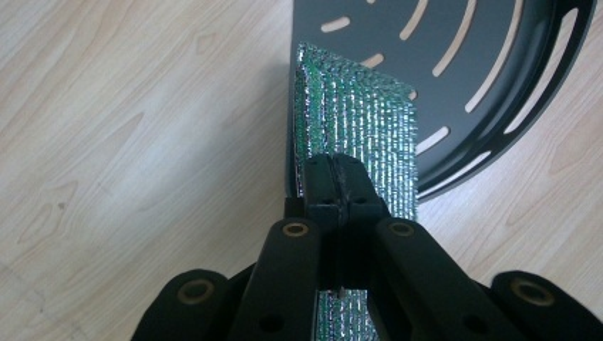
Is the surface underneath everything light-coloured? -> Yes, it is light-coloured.
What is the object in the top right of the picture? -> It is a dark grey, curved tray or rack with slots cut through it.
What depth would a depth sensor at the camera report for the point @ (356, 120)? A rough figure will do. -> around 143 millimetres
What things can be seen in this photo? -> A shiny green sponge-like pad, a dark slotted tray and a black gripper over a wood-grain surface.
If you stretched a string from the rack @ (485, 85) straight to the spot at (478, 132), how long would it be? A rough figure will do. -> around 40 millimetres
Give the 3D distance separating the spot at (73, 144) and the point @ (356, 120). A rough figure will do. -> around 221 millimetres
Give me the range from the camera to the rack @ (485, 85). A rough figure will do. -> around 255 millimetres
